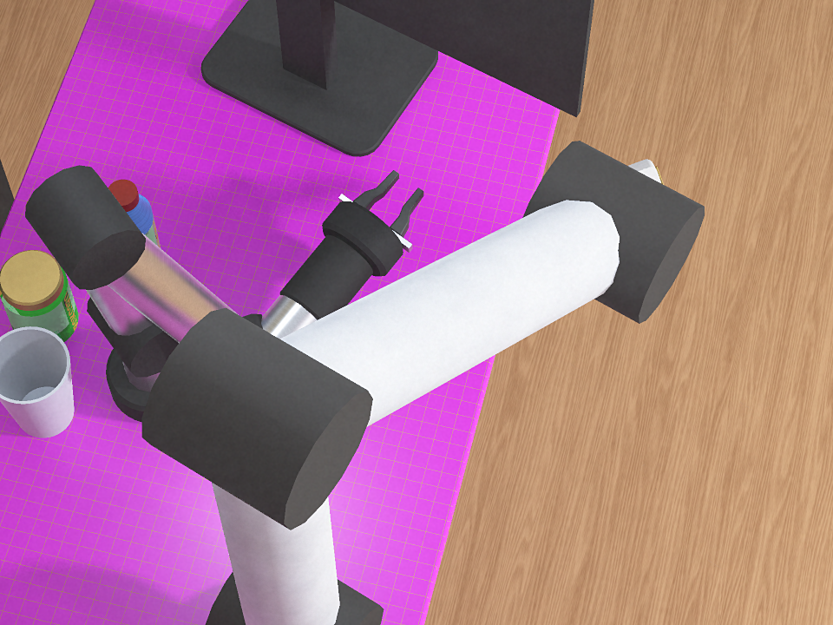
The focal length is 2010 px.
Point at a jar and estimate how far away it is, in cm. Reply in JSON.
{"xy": [38, 293], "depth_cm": 193.9}
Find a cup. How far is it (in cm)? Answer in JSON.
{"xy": [34, 378], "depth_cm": 197.9}
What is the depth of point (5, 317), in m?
2.036
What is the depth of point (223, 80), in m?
2.158
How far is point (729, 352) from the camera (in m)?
2.976
